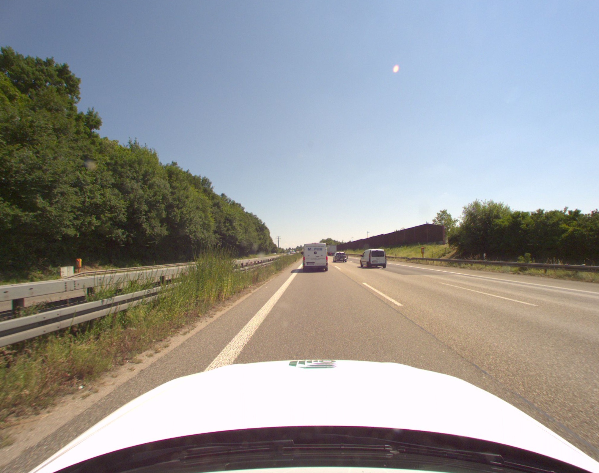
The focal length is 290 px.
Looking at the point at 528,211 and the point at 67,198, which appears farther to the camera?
the point at 67,198

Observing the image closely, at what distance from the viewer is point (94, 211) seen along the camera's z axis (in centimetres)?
3368

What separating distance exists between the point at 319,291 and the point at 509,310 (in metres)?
6.06

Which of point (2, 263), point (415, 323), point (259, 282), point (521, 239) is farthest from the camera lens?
point (2, 263)

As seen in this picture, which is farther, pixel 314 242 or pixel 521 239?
pixel 521 239

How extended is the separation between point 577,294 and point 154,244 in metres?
47.7

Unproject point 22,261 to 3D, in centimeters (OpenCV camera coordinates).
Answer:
(-2534, 228, 2723)

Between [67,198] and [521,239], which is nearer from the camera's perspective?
[521,239]

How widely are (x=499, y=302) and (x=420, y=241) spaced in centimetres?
5040

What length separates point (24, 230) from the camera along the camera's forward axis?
1039 inches

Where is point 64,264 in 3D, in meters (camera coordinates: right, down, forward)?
(-24.65, 2.96, 31.15)

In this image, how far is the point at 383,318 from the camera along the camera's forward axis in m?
6.46

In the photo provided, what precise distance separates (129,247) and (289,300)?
135 ft

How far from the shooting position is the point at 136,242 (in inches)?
1655

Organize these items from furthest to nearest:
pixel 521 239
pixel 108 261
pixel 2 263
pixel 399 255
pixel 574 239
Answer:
pixel 399 255 > pixel 108 261 > pixel 2 263 > pixel 521 239 > pixel 574 239

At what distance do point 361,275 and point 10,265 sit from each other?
2968 centimetres

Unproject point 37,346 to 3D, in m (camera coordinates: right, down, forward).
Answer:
(-3.73, 1.56, 4.18)

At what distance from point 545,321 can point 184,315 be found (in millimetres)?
8105

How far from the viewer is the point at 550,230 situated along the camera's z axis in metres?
20.2

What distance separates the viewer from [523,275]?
17172mm

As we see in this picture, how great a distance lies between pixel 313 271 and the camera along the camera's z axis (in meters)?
23.4

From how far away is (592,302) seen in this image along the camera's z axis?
8.01 metres

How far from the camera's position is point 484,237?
28182mm
